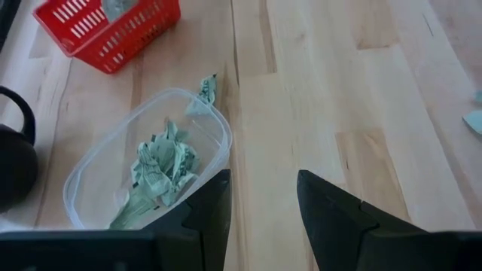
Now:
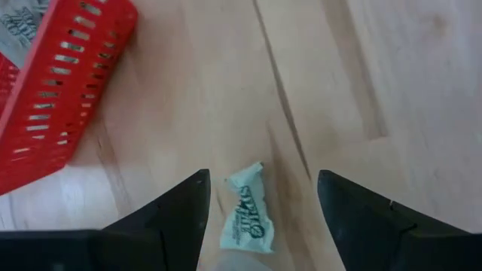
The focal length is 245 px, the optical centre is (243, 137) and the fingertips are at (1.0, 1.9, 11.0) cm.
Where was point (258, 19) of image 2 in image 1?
[233, 26]
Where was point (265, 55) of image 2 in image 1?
[232, 39]
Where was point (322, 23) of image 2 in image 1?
[258, 28]
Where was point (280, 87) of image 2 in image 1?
[235, 50]
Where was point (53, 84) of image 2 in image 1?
[127, 28]
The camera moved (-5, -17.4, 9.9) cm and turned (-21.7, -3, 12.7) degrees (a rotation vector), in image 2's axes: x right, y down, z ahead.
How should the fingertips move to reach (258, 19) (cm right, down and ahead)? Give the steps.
Match in image 1: (233, 26)
Lens distortion: small
Without the rotation = (233, 26) rotated by (21.7, 3, -12.7) degrees = (201, -110)
Parallax in y = -110 - 19 = -129 px
Pixels from centre = -110 - 137 = -247 px
Depth = (focal length * move down - pixels from centre * move ahead) / parallax = (245 * (-17.4) - (-247) * 9.9) / (-129) = (-4263 - (-2445.3)) / (-129) = -1817.7 / (-129) = 14.1 cm
Right of the camera = (x - centre x) * depth / focal length = (258 - 243) * 14.1 / 245 = 0.9 cm
Down from the camera = (y - centre y) * depth / focal length = (19 - 137) * 14.1 / 245 = -6.8 cm
From the fingertips = (right, down, depth) - fingertips = (0.9, -6.8, 14.1) - (1.0, 1.9, 11.0) = (-0.1, -8.7, 3.1) cm
Between the fingers? no
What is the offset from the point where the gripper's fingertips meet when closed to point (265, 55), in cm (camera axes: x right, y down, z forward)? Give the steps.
Match in image 1: (232, 39)
Lens distortion: small
Without the rotation = (232, 39) rotated by (21.7, 3, -12.7) degrees = (204, -88)
Parallax in y = -88 - 55 = -143 px
Pixels from centre = -88 - 137 = -225 px
Depth = (focal length * move down - pixels from centre * move ahead) / parallax = (245 * (-17.4) - (-225) * 9.9) / (-143) = (-4263 - (-2227.5)) / (-143) = -2035.5 / (-143) = 14.2 cm
Right of the camera = (x - centre x) * depth / focal length = (265 - 243) * 14.2 / 245 = 1.3 cm
Down from the camera = (y - centre y) * depth / focal length = (55 - 137) * 14.2 / 245 = -4.8 cm
From the fingertips = (right, down, depth) - fingertips = (1.3, -4.8, 14.2) - (1.0, 1.9, 11.0) = (0.3, -6.7, 3.2) cm
Between the fingers? no
